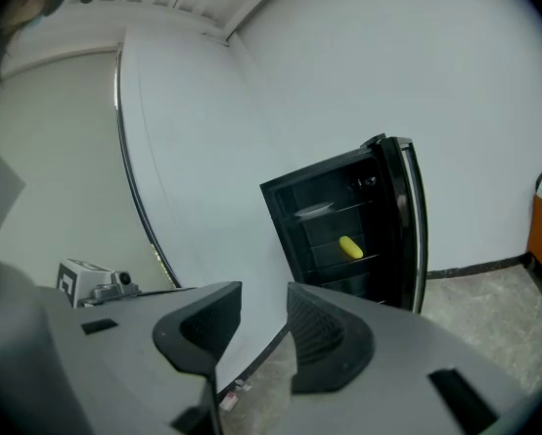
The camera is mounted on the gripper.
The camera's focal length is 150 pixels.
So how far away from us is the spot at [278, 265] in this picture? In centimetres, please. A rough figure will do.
About 103 centimetres
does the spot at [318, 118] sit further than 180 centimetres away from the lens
Nope
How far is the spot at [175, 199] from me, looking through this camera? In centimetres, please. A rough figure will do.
About 61 centimetres
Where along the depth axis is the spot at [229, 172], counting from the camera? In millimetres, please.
About 841 millimetres
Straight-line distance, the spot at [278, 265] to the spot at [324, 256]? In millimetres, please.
About 374 millimetres
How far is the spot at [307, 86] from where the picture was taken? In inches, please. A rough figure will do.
About 34 inches
